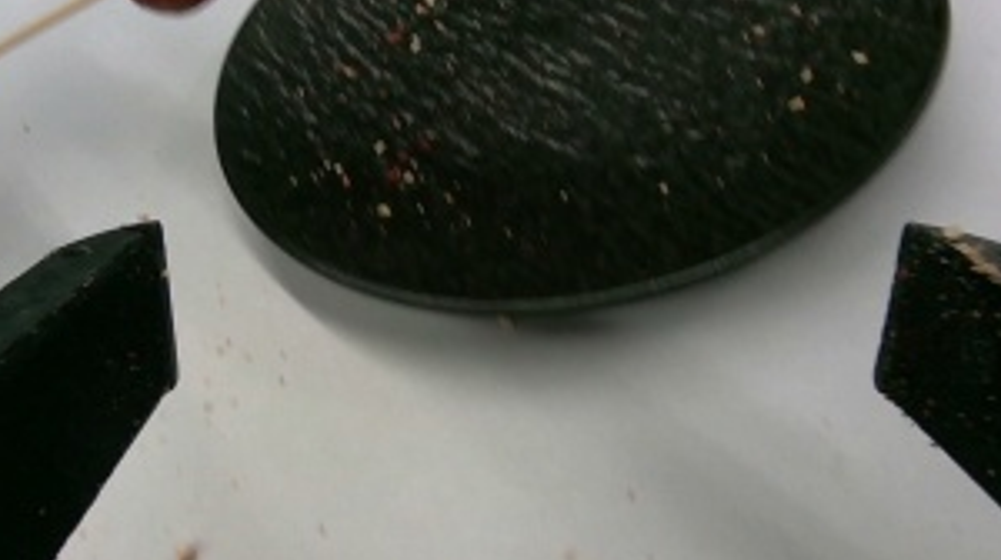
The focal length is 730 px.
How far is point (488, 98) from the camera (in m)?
0.218
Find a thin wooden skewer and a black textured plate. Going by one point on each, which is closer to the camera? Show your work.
Thin wooden skewer: pixel (41, 25), depth ≈ 33.5 cm
Black textured plate: pixel (618, 45), depth ≈ 21.7 cm
Compare the depths: 21.7 < 33.5
Closer: black textured plate
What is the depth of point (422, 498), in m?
0.157
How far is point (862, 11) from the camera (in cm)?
18.8
